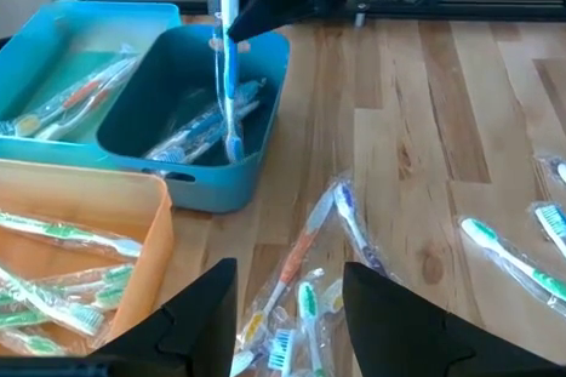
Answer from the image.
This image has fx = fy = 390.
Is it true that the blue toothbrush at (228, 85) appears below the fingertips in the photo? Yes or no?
No.

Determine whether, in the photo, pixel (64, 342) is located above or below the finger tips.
Below.

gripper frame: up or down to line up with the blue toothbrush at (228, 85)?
Up.

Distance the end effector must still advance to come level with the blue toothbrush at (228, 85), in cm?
Roughly 25.0 cm.

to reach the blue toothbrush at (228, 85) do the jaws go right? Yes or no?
No.

